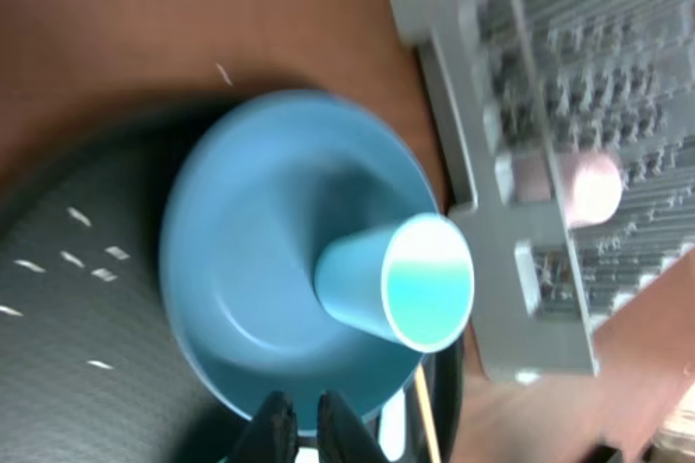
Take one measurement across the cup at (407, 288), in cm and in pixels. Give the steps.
True size: about 9.7 cm
Edges: (329, 313), (471, 269)
Size in pixels = sqrt((471 - 329)^2 + (313 - 269)^2) = 149 px
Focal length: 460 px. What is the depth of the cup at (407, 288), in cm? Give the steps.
Depth = focal length * true size / size in pixels = 460 * 9.7 / 149 = 29.9 cm
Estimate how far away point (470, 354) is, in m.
0.42
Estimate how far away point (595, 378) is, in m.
0.54
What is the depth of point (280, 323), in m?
0.31
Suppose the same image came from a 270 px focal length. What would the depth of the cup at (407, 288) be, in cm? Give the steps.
Depth = focal length * true size / size in pixels = 270 * 9.7 / 149 = 17.6 cm
